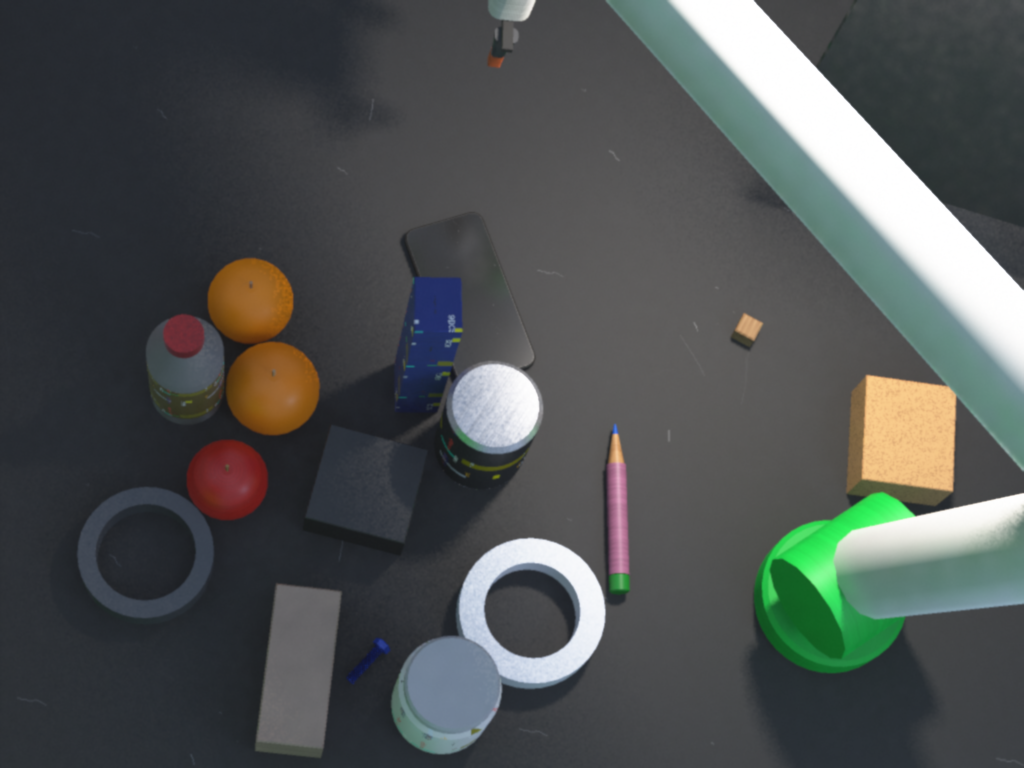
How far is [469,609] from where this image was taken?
1.612 meters

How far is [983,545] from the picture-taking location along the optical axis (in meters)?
1.308

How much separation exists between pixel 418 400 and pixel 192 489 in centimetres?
19.2

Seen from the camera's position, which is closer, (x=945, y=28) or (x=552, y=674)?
(x=945, y=28)

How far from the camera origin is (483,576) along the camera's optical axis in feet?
5.321

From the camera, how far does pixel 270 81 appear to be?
1.758 metres

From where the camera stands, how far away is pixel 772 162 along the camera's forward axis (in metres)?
1.281

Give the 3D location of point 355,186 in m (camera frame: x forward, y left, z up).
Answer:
(1.738, 0.131, 0.165)

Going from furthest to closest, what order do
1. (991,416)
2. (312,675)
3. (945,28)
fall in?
(312,675)
(945,28)
(991,416)

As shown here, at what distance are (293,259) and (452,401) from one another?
0.736 ft

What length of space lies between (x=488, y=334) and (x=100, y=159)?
35.2 cm

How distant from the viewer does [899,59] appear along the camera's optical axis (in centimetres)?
150.5

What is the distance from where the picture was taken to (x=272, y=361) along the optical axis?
161.1cm

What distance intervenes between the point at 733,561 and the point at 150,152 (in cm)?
58.6

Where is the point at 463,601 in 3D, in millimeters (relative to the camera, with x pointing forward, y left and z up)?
(1614, 38, -169)

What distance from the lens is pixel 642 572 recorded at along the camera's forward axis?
5.460ft

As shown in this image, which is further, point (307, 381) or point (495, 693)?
point (307, 381)
